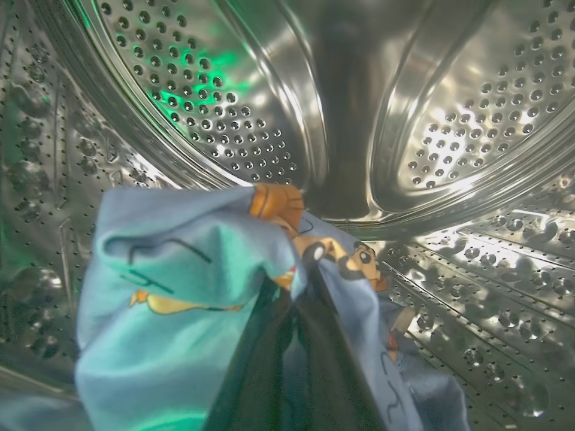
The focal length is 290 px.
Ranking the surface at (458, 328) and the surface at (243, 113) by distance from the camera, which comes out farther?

surface at (243, 113)

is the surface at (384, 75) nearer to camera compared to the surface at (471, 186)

Yes

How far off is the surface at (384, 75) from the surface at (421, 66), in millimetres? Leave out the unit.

31

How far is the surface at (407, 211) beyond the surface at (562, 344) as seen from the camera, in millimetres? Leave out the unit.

131

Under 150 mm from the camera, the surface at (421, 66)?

No

